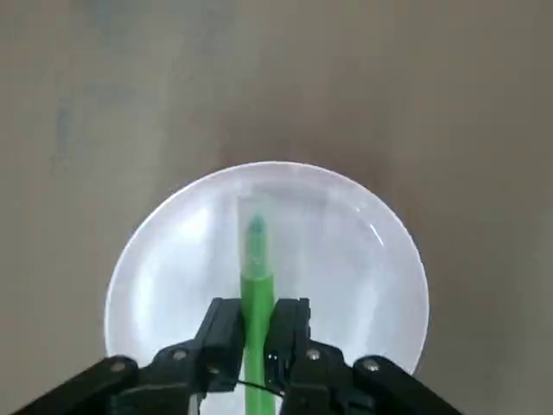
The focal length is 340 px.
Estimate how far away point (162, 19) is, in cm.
17.7
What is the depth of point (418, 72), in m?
0.194
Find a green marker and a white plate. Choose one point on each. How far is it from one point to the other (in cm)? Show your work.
Green marker: at (263, 304), depth: about 13.7 cm
White plate: at (344, 252), depth: about 19.8 cm
Offset across the image: about 4.7 cm
Depth offset = 19.8 - 13.7 = 6.1 cm
Total distance = sqrt(offset across the image^2 + depth offset^2) = sqrt(4.7^2 + 6.1^2) = 7.7 cm
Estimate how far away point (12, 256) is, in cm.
18.6
